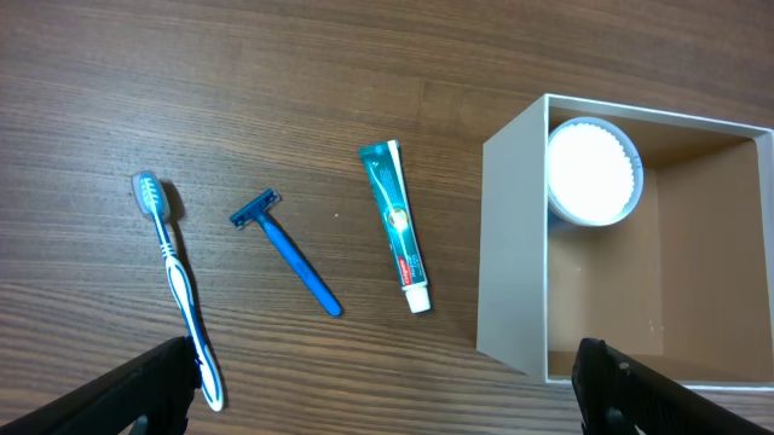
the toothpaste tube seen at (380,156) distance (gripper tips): 9.9 inches
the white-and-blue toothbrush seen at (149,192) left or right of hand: Left
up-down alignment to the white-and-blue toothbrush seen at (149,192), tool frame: 1.4 inches down
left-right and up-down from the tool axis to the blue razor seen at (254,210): 4.1 inches left / 2.3 inches down
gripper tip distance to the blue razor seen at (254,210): 9.4 inches
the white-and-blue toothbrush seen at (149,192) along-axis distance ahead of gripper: 7.6 inches
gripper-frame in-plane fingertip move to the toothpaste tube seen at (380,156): 0.2 inches left / 1.1 inches down
